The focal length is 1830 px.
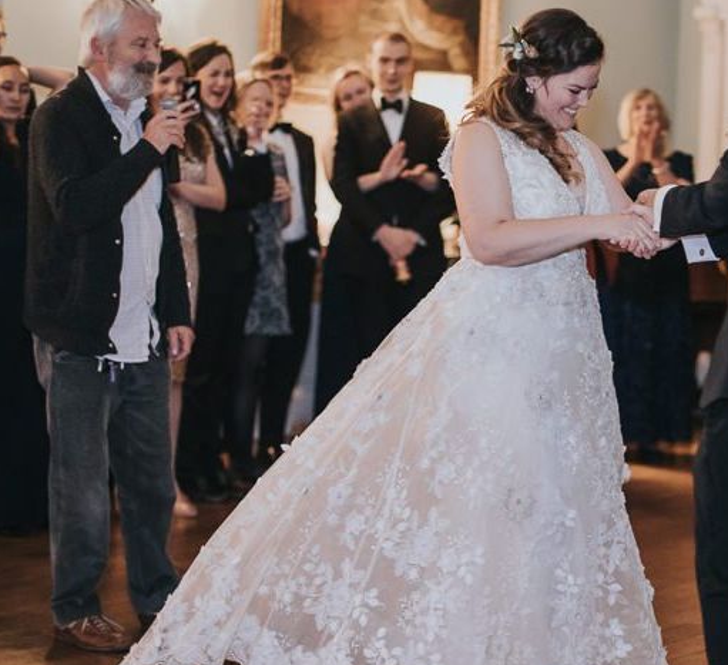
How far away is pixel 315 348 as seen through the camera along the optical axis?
8378 millimetres

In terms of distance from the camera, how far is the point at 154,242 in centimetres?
461

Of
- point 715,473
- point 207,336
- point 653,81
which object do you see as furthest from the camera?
point 653,81

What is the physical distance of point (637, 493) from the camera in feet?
23.7

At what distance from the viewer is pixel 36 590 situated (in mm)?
5234

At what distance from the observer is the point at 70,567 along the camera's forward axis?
460 cm

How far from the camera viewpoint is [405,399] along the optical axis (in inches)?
160

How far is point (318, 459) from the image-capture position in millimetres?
4165

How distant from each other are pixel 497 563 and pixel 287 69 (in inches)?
154

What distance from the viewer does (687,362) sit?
8.08m

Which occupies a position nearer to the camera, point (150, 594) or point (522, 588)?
point (522, 588)

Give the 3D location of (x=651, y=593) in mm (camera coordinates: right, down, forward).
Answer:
(645, 585, 4086)

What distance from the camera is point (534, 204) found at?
3.94 metres

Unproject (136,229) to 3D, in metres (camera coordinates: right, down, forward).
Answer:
(-0.56, -0.25, 4.55)

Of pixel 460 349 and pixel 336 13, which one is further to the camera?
pixel 336 13

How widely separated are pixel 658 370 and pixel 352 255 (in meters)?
1.61

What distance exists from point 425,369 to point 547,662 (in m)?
0.69

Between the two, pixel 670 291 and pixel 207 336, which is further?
pixel 670 291

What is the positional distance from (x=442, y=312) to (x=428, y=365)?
121 mm

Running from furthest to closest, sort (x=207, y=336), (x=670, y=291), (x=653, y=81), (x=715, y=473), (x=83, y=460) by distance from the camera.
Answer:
(x=653, y=81)
(x=670, y=291)
(x=207, y=336)
(x=83, y=460)
(x=715, y=473)

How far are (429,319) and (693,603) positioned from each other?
1598 millimetres

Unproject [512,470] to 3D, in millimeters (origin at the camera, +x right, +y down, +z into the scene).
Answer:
(319, 297, 3931)

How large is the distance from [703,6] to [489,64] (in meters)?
1.36
